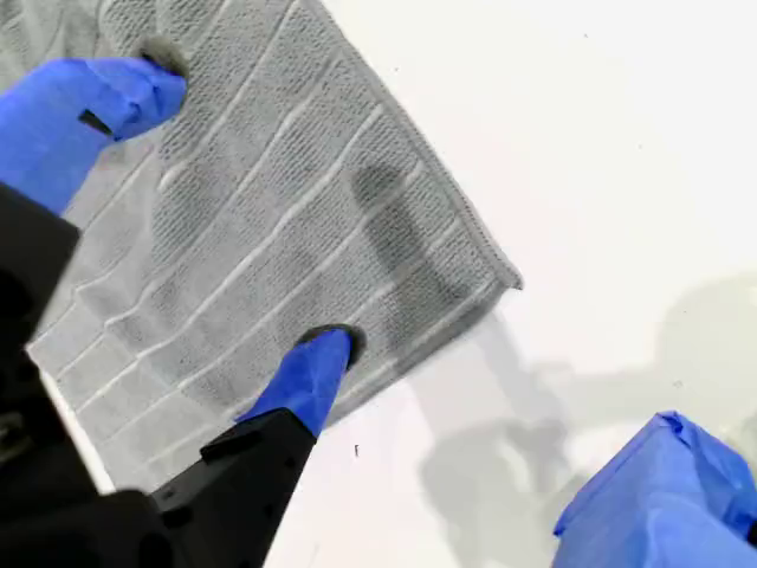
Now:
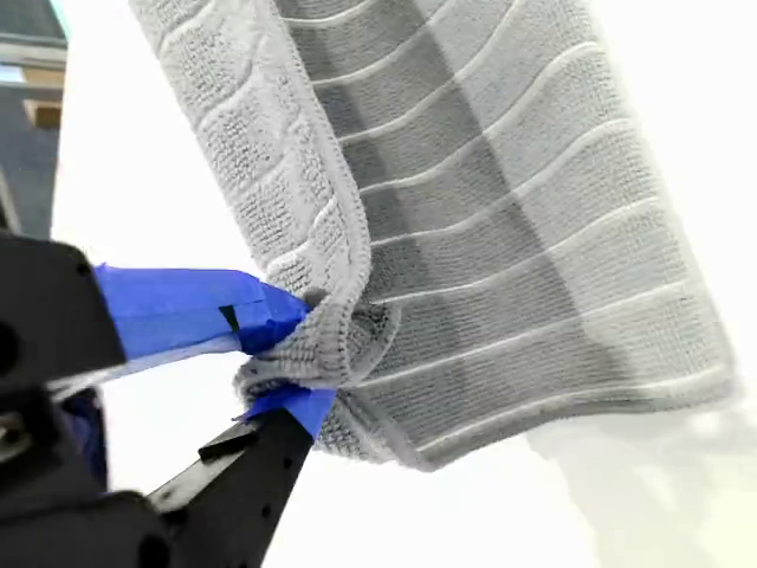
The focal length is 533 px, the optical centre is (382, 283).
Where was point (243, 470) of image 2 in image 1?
on the gripper
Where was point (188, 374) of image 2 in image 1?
out of view
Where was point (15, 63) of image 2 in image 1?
out of view
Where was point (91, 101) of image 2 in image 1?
out of view
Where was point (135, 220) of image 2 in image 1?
out of view
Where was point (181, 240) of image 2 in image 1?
out of view
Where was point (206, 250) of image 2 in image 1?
out of view
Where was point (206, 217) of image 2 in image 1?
out of view
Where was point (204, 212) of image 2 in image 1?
out of view
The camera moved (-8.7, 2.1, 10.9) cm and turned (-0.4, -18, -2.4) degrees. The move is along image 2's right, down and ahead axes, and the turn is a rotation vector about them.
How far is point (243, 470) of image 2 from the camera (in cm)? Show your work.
In image 1: it moves with the camera, so can't triangulate
Depth ≈ 9.0 cm
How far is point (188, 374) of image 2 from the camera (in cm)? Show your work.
In image 1: out of view, so can't triangulate
Depth ≈ 51.7 cm
